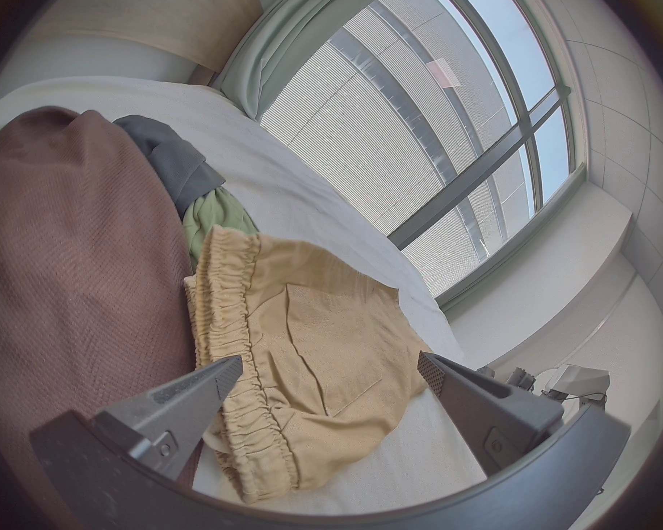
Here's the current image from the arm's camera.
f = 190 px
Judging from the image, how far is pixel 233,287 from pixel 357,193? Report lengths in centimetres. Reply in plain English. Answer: Best guess: 127.8cm.
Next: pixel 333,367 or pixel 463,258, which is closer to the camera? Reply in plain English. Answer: Pixel 333,367.
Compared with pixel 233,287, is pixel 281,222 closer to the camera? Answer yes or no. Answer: no
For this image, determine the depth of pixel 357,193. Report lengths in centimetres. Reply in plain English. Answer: It's roughly 125.5cm from the lens.
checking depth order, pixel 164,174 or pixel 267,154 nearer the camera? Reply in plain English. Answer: Pixel 164,174.
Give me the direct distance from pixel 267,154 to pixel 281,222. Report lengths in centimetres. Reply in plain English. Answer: Somewhere around 32.4cm.
